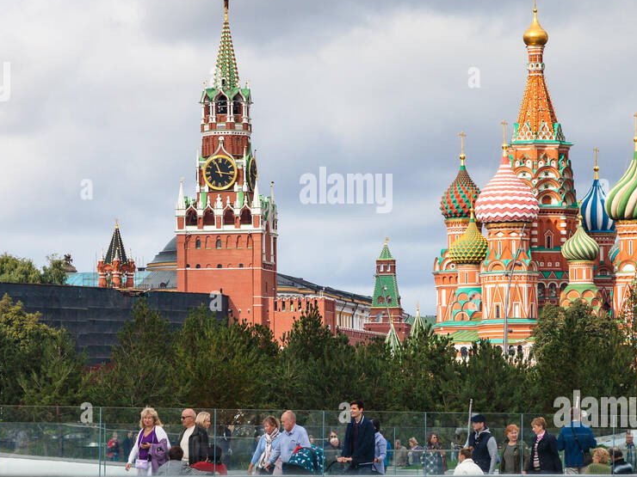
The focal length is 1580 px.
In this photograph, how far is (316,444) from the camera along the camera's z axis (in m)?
30.4

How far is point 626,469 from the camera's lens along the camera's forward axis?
2952cm

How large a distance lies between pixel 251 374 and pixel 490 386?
39.2 feet

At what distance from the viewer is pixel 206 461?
86.3ft

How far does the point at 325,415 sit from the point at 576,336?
4459 cm

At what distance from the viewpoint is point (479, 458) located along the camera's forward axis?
1082 inches

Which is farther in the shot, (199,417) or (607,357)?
(607,357)

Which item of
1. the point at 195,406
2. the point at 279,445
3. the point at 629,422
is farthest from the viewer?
the point at 195,406

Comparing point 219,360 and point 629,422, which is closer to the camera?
point 629,422

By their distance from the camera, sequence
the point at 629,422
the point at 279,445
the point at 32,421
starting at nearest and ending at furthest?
the point at 279,445
the point at 32,421
the point at 629,422

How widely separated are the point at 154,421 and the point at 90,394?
1789 inches

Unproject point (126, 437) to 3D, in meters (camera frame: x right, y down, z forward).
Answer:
(-3.49, 3.63, 28.91)

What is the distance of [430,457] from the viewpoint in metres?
30.2

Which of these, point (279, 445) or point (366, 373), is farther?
point (366, 373)

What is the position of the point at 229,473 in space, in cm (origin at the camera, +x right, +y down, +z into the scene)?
(-151, 399, 2680)

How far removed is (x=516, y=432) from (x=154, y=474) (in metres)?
6.65

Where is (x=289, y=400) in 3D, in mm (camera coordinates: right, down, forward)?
(-1331, 7478, 73072)

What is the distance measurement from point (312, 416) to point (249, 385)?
133ft

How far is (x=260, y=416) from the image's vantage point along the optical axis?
1264 inches

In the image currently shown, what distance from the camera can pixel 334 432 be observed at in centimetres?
3039

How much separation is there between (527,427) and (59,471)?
33.6 ft

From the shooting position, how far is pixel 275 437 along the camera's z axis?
86.2ft

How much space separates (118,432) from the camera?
29.0 m
